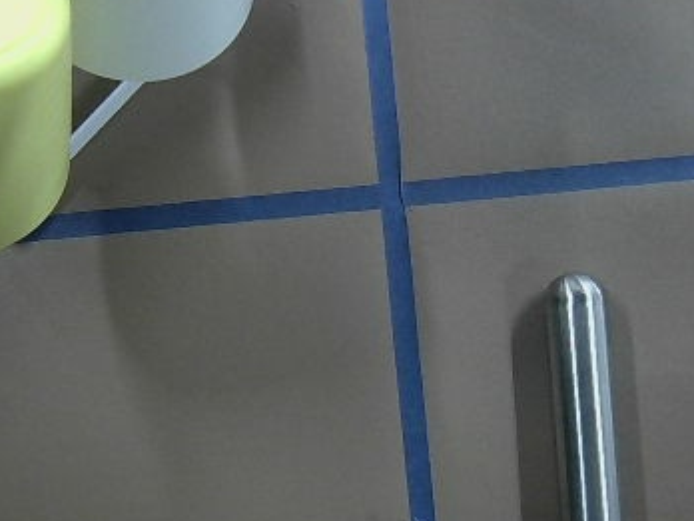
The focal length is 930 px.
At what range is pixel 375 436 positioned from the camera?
36.2 centimetres

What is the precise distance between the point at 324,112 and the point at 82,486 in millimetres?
174

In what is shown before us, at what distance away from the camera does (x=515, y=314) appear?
36.4 cm

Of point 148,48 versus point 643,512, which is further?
point 643,512

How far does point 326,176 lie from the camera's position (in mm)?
367

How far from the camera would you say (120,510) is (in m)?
0.361

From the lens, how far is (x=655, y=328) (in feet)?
1.194

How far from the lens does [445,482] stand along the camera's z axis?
1.185 ft

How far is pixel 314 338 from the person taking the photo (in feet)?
1.195

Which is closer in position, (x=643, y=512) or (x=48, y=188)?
(x=48, y=188)

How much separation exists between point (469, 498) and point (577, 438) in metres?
0.049

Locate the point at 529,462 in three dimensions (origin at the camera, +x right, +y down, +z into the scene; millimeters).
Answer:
(72, 79, 361)

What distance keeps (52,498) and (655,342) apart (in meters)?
0.244

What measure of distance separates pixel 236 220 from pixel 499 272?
0.347 ft

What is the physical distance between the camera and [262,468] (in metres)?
0.362

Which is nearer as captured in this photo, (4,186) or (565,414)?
(4,186)

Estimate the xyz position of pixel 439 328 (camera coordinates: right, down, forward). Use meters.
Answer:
(0.037, 0.027, 0.364)

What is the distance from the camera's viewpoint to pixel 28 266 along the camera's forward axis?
0.366m

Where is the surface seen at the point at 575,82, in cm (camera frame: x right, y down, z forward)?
(9.0, -7.0, 36.9)

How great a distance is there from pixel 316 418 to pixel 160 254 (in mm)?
89

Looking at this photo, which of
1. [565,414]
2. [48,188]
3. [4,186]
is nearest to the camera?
[4,186]

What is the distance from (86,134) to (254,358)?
10.9 cm

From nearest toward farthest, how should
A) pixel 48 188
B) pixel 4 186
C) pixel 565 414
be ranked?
pixel 4 186
pixel 48 188
pixel 565 414
